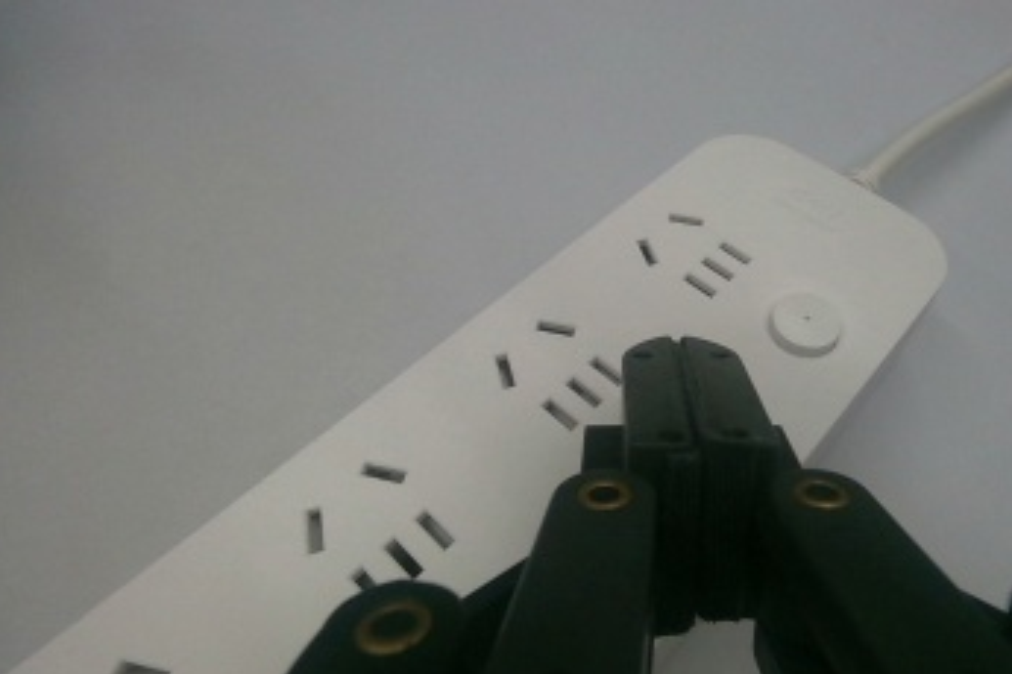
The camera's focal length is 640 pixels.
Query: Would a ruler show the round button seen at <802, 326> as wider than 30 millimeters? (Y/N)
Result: N
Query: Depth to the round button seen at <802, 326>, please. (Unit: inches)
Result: 5.1 inches
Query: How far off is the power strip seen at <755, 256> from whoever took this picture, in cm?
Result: 14.2 centimeters
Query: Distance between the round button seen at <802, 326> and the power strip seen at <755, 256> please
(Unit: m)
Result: 0.022 meters
